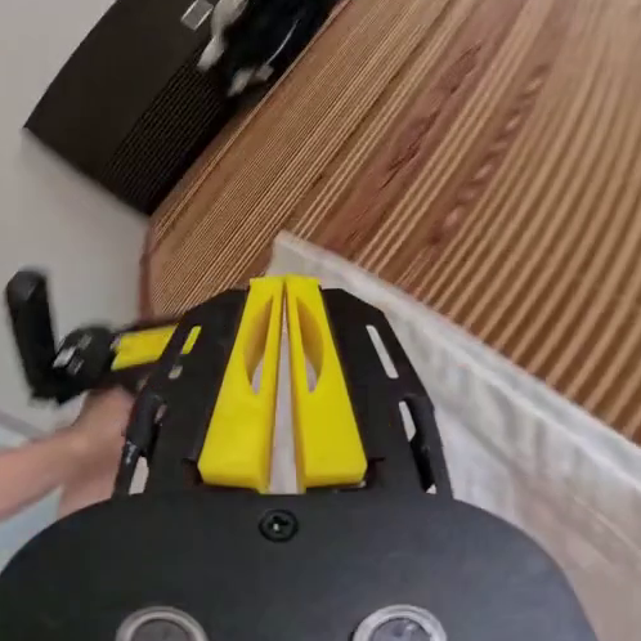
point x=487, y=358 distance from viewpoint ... 10.9in
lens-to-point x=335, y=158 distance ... 21.1in
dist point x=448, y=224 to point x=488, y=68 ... 9.5in
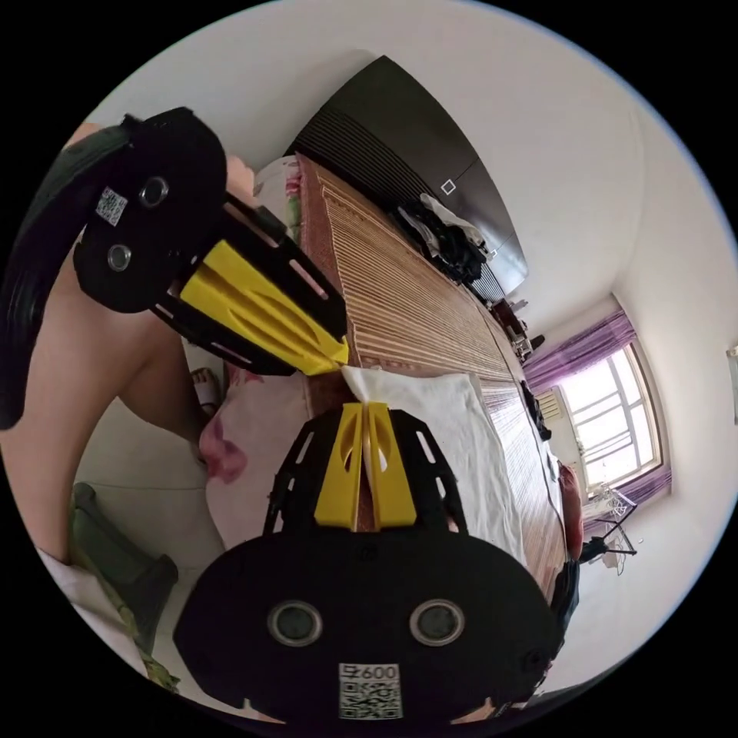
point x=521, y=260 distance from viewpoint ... 63.9in
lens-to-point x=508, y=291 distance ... 80.2in
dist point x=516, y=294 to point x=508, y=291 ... 14.2in
